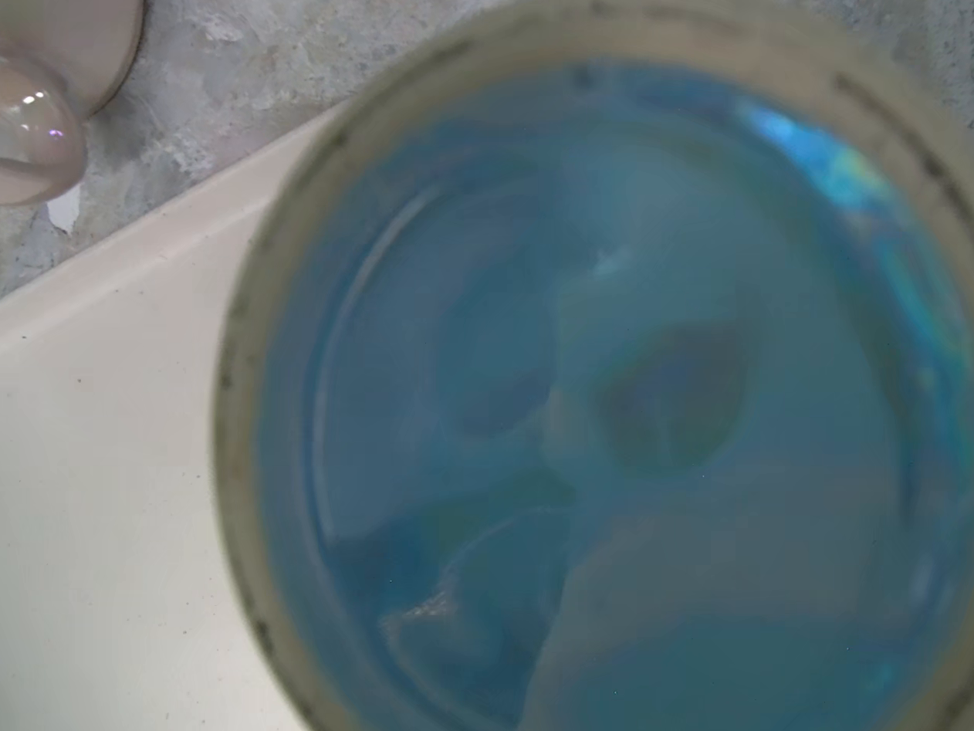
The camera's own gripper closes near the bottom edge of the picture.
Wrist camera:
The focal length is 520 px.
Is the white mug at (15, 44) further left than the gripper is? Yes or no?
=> yes
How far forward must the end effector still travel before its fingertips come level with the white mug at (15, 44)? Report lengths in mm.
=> 126 mm from the fingertips.
